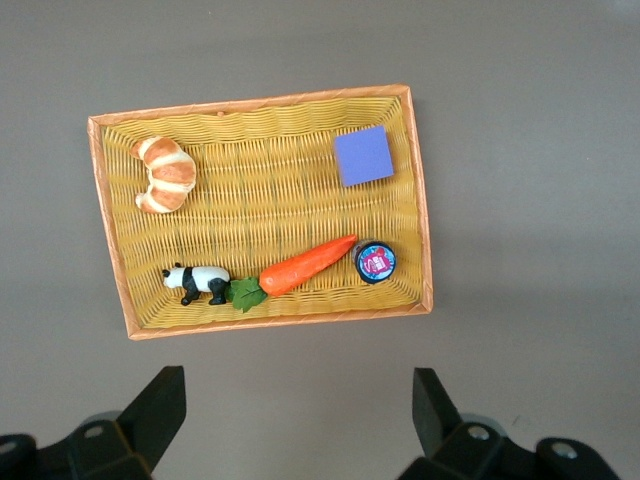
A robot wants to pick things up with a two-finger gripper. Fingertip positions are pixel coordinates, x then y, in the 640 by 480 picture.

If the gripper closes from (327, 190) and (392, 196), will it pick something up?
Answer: No

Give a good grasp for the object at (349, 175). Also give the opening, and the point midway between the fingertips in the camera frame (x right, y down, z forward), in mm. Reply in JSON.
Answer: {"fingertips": [[328, 166], [393, 151]], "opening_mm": 84, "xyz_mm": [48, -109, 495]}

